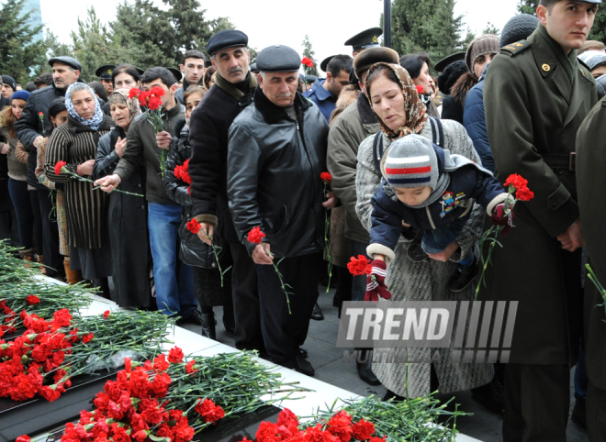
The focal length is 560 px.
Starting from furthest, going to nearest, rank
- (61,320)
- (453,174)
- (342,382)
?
(342,382), (61,320), (453,174)

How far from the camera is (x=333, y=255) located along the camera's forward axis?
13.5 feet

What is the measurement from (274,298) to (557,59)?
1.99 m

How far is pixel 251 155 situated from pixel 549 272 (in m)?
1.67

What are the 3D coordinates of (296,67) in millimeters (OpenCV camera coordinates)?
(-39, -863, 3150)

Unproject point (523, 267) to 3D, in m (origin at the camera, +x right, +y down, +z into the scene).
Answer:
(0.94, 0.20, 2.39)

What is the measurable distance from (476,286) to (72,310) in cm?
216

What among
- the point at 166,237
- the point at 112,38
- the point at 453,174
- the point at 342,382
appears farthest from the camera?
the point at 112,38

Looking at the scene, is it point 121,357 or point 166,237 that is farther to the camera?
point 166,237

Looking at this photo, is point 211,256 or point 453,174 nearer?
point 453,174

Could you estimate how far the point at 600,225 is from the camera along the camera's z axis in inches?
81.9

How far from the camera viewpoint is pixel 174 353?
7.08 feet

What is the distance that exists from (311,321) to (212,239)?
4.64ft

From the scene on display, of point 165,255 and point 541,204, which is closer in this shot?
point 541,204

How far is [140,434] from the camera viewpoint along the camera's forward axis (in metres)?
1.74

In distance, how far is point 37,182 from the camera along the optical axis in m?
6.47

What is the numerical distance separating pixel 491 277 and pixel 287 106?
61.0 inches

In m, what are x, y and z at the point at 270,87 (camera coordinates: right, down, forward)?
(-0.19, -0.76, 3.20)

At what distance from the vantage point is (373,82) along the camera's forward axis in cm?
261

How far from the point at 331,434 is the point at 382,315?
1.22 metres

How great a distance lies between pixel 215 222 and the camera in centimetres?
354

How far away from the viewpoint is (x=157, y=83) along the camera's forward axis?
4578mm

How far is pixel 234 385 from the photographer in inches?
81.8
